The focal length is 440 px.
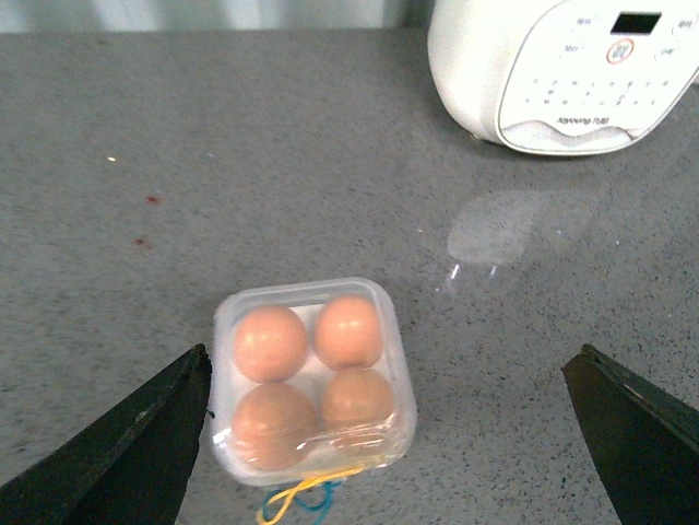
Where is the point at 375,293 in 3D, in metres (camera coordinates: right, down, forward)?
(0.014, 0.013, 0.241)

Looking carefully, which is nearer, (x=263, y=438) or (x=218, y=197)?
(x=263, y=438)

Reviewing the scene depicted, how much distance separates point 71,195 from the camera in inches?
14.11

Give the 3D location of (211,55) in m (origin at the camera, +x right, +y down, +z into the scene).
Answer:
(-0.160, -0.249, 0.504)

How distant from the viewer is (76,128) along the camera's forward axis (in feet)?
1.350

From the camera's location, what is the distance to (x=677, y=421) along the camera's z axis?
0.074m

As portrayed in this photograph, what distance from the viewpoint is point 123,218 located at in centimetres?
34.6

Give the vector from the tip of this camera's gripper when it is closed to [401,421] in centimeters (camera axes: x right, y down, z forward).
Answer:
(1.6, 5.2, 10.9)

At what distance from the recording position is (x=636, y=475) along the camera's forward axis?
0.081m

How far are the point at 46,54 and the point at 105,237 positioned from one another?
30.9 centimetres

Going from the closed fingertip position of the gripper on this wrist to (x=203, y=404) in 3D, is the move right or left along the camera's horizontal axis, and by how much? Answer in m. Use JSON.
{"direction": "left", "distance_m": 0.041}

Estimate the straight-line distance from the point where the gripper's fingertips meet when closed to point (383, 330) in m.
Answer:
0.131

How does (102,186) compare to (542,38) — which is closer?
(542,38)

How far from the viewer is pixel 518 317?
311 mm

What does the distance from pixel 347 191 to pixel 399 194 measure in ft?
0.146

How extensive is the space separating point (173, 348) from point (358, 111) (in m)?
0.301

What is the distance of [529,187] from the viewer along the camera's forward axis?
0.394m

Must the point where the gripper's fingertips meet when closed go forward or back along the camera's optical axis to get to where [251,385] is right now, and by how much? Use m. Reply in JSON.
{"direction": "forward", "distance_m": 0.113}

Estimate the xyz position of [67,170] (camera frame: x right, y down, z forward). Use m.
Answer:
(-0.245, -0.086, 0.376)

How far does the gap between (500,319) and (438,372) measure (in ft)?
0.210

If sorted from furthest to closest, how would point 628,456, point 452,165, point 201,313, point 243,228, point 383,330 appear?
point 452,165, point 243,228, point 201,313, point 383,330, point 628,456

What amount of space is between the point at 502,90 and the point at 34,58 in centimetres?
50.1

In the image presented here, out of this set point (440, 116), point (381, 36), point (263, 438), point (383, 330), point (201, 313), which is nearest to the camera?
point (263, 438)

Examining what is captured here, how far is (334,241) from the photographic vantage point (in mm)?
343

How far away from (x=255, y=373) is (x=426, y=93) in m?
0.381

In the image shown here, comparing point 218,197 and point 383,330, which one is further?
point 218,197

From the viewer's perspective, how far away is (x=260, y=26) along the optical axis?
545 mm
